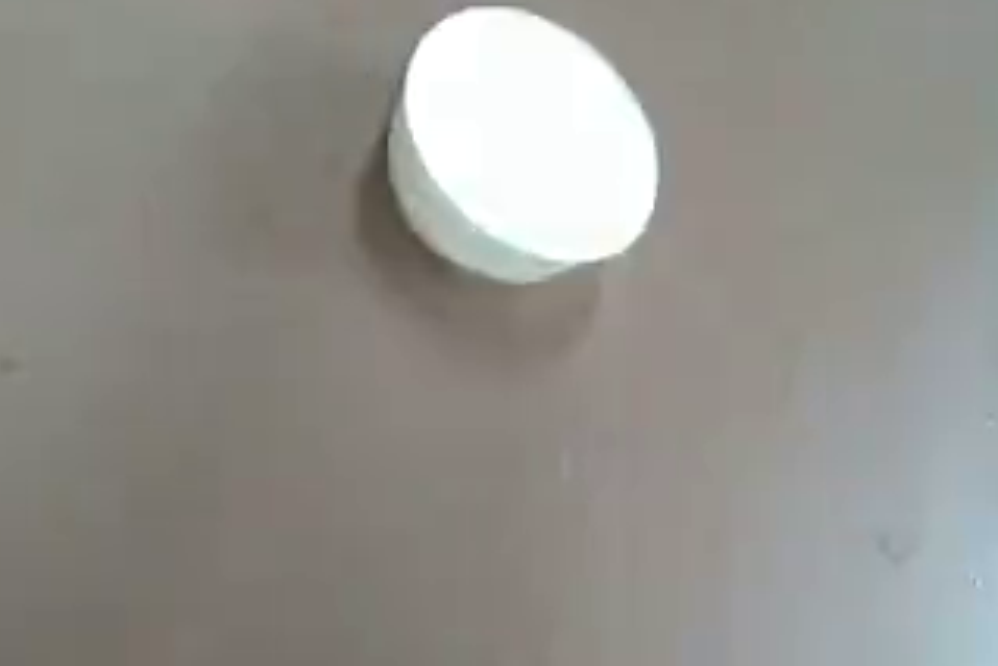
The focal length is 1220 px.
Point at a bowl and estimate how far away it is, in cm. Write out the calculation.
Pixel: (527, 145)
Opposite edges: (522, 10), (522, 282)
Span in pixels = 282 − 10 = 272 px
Physical span ≈ 11.9 cm
Depth = focal length × physical span ÷ span in pixels = 1220 × 11.9 ÷ 272 = 53.4 cm
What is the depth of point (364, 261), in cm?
50.1
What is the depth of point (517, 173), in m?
0.502
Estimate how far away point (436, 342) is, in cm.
50.1
